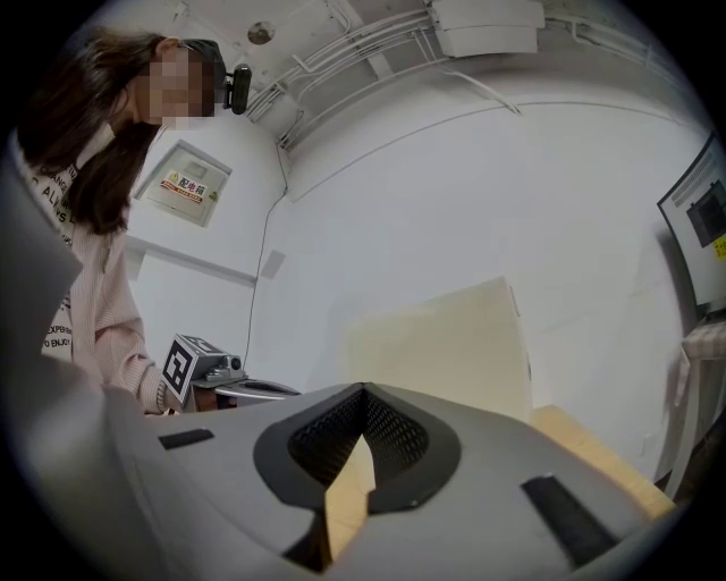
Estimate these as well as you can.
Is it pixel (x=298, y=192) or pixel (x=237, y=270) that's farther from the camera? That's pixel (x=298, y=192).
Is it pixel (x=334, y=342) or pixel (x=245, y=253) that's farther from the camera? That's pixel (x=245, y=253).
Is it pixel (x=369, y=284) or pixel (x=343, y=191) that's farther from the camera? That's pixel (x=343, y=191).
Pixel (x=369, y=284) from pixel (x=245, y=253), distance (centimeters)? My estimate is 75.2 centimeters.
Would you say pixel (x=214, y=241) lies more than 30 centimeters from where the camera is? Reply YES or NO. YES.
